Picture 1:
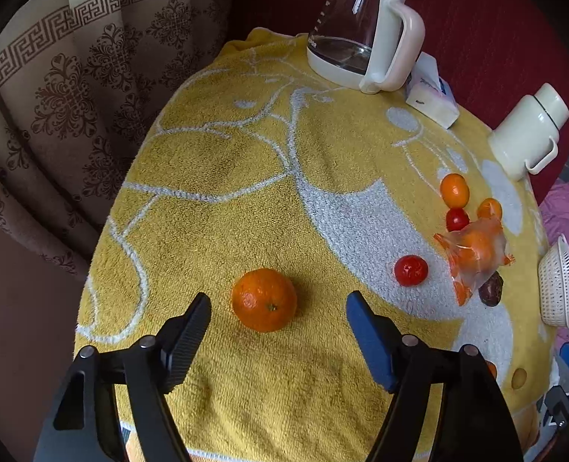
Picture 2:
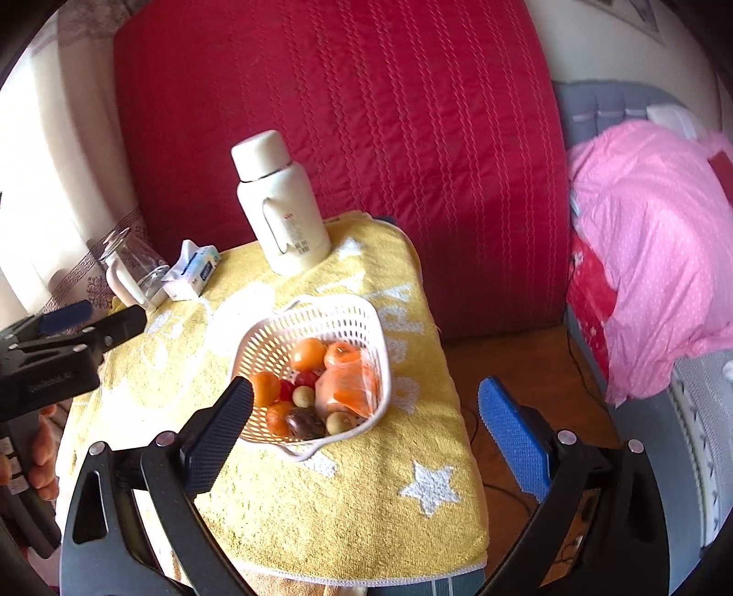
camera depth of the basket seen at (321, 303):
12.5 inches.
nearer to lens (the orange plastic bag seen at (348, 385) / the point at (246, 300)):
The orange plastic bag seen at (348, 385).
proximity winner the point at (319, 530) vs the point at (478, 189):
The point at (319, 530).
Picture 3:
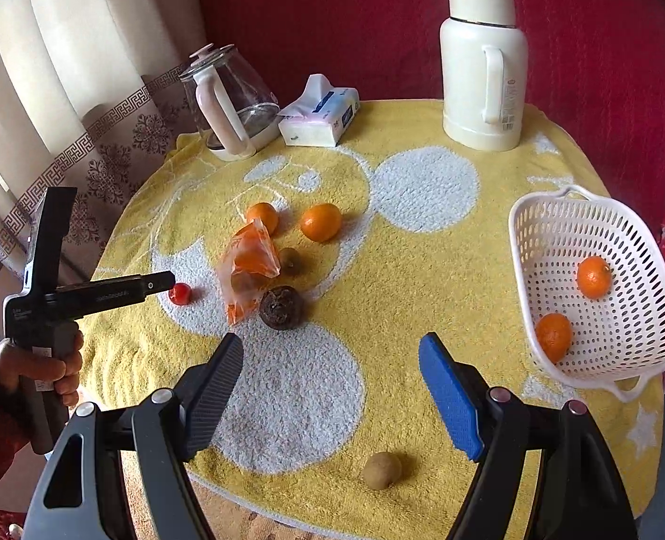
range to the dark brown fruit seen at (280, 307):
9.9 inches.
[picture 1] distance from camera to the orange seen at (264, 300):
4.8 inches.
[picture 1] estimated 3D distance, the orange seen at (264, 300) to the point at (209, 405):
3.4 inches.
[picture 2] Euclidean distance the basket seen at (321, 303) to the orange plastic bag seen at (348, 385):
4.2 inches.
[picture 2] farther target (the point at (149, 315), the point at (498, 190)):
The point at (498, 190).
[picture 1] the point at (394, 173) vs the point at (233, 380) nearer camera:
The point at (233, 380).
